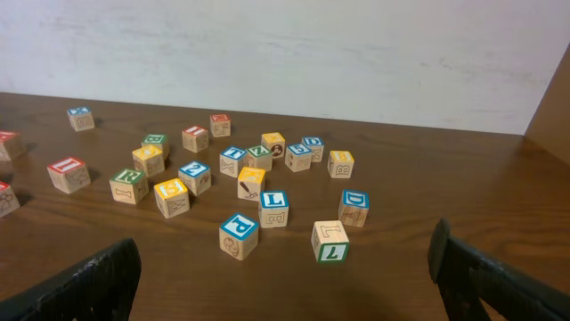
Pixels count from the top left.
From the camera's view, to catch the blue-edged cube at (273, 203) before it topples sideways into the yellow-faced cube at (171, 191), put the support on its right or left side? left
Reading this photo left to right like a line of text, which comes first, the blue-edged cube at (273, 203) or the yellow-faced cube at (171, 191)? the yellow-faced cube
